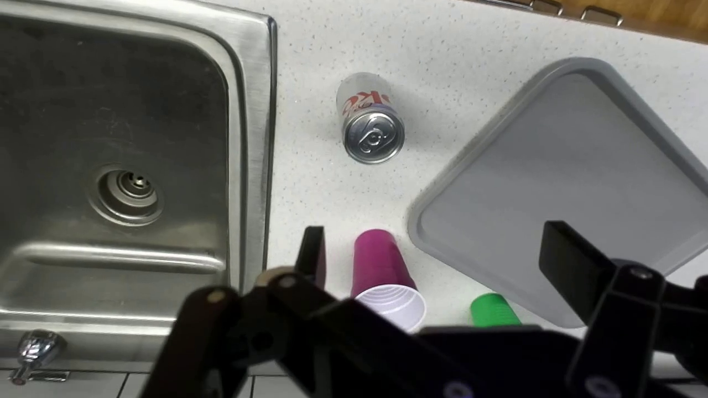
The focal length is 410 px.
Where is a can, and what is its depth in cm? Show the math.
Location: (372, 123)
Opposite edges: (341, 122), (396, 113)
Size in pixels = sqrt((396 - 341)**2 + (122 - 113)**2) = 56 px
Actual size ~ 4.8 cm
Distance = focal length * actual size / size in pixels = 410 * 4.8 / 56 = 35.1 cm
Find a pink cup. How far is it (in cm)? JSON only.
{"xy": [384, 291], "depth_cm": 44.9}
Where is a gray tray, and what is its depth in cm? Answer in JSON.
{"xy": [578, 161], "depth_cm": 50.6}
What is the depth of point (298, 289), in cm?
11.3
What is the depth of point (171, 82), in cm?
54.8
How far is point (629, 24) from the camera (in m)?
0.43
